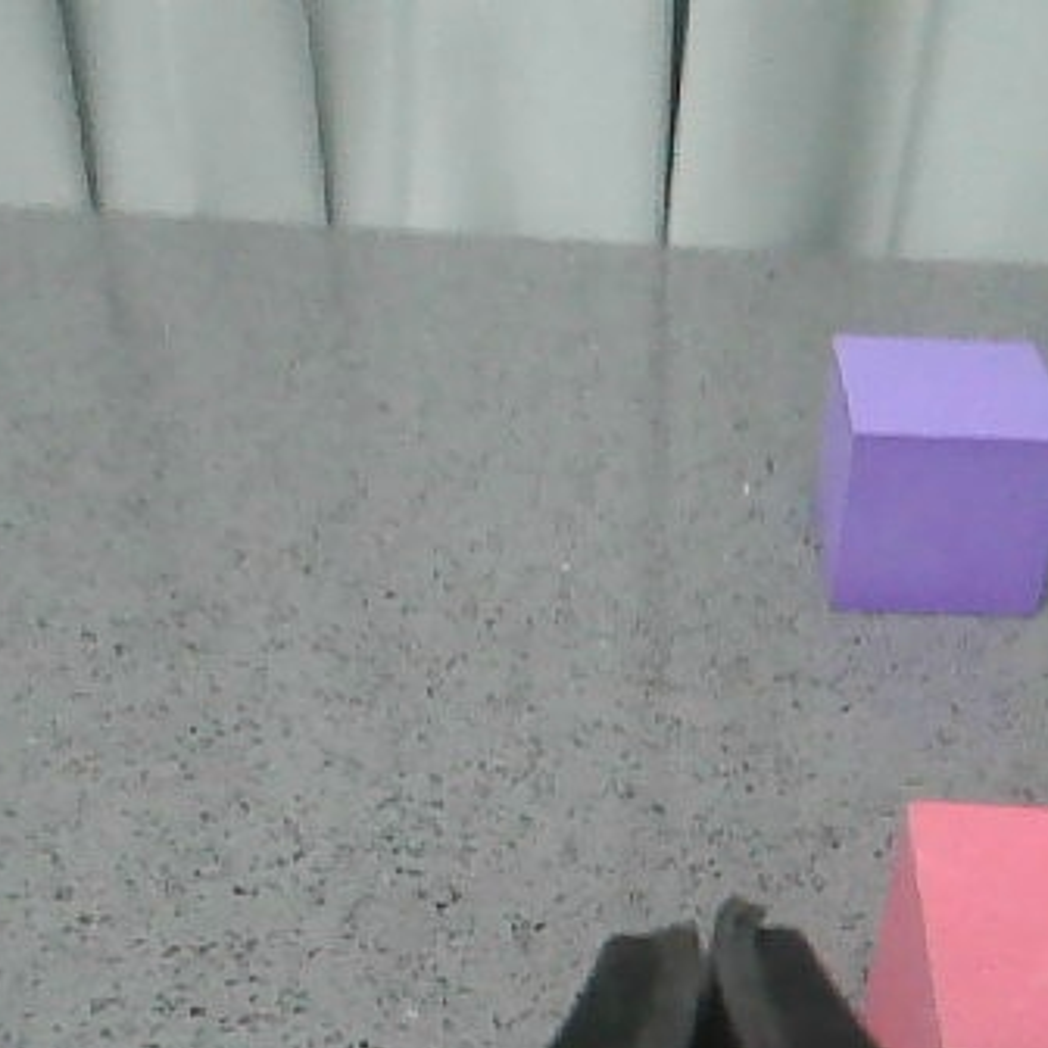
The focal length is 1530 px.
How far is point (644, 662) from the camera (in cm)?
41.7
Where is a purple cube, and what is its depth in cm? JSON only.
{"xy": [952, 438], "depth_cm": 40.8}
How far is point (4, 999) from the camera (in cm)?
31.7
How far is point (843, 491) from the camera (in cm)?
42.2
